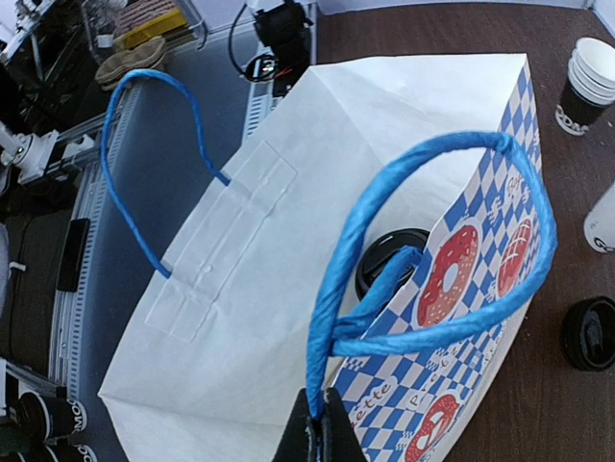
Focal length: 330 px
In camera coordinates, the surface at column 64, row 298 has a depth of 54.0 cm.
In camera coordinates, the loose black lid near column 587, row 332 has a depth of 28.0 cm.
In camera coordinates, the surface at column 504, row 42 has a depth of 48.6 cm.
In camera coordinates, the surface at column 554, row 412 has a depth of 28.4 cm.
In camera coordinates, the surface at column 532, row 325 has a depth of 33.2 cm.
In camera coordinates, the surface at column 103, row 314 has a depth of 49.7 cm.
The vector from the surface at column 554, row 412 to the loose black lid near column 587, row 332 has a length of 10.8 cm.
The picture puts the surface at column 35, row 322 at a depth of 55.7 cm.
